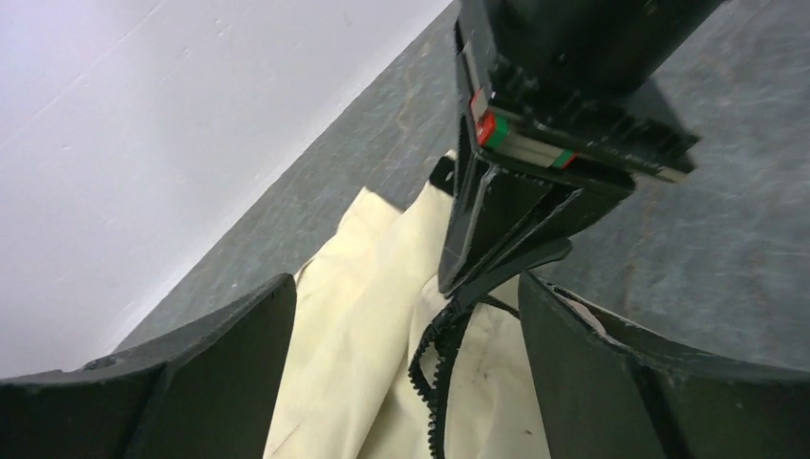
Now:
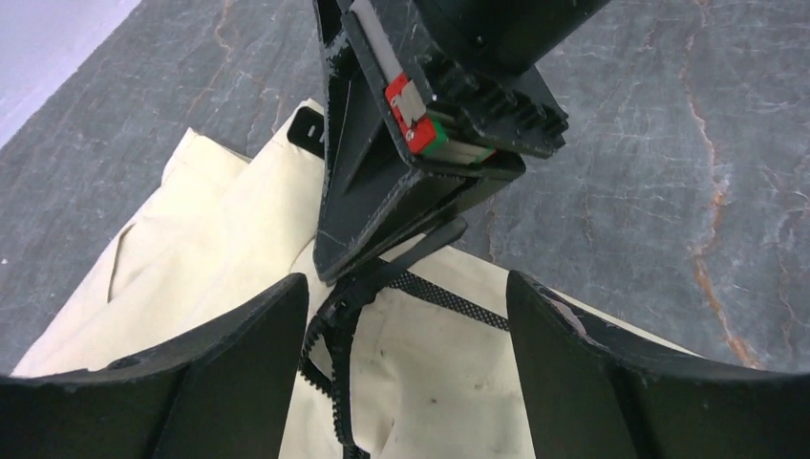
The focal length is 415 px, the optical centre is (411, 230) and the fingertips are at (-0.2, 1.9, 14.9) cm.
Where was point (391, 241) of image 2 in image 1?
[498, 256]
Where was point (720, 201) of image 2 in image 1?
out of view
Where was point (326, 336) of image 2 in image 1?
[436, 344]
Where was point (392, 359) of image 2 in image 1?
[493, 382]
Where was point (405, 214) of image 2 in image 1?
[499, 220]
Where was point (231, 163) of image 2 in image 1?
[389, 214]
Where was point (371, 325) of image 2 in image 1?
[475, 343]
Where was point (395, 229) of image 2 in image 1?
[497, 239]
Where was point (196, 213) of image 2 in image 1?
[357, 253]
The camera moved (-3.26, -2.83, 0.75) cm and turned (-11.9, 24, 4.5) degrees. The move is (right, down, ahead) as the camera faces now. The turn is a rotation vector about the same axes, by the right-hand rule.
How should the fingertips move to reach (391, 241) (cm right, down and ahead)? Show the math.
In image 1: (498, 256)
Lens distortion: small
With the camera's turn undone = (498, 256) rotated by (11.9, -24, -4.5) degrees = (319, 168)
Disparity in y = 168 - 241 = -73 px
Pixels from centre = 168 - 230 = -62 px
Depth = (focal length · move down - pixels from centre · move ahead) / disparity = (415 · (-2.83) - (-62) · 0.75) / (-73) = (-1174.45 - (-46.5)) / (-73) = -1127.95 / (-73) = 15.5 cm
Right of the camera = (x - centre x) · depth / focal length = (391 - 411) · 15.5 / 415 = -0.7 cm
Down from the camera = (y - centre y) · depth / focal length = (241 - 230) · 15.5 / 415 = 0.4 cm
From the fingertips = (right, down, depth) - fingertips = (-0.7, 0.4, 15.5) - (-0.2, 1.9, 14.9) = (-0.5, -1.5, 0.6) cm
Between the fingers? maybe
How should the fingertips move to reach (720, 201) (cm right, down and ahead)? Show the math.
In image 1: out of view, so can't triangulate
Depth by eye ≈ 23.9 cm
Right of the camera ≈ 18.1 cm
Down from the camera ≈ -1.7 cm
From the fingertips = (right, down, depth) - fingertips = (18.1, -1.7, 23.9) - (-0.2, 1.9, 14.9) = (18.3, -3.6, 9.0) cm
Between the fingers? no
